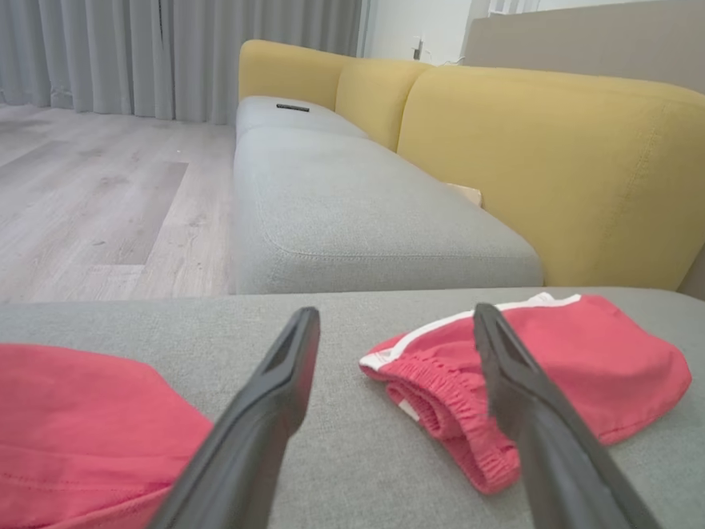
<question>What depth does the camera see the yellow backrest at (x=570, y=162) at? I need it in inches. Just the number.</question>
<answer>29.6</answer>
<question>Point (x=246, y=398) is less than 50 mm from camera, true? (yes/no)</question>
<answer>No</answer>
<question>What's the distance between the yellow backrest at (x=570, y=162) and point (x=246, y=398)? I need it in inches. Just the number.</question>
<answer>33.4</answer>
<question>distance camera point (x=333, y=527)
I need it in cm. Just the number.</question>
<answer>19.2</answer>
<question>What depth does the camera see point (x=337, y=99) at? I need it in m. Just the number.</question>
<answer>2.679</answer>
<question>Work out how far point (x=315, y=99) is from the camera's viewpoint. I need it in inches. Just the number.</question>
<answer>107.1</answer>
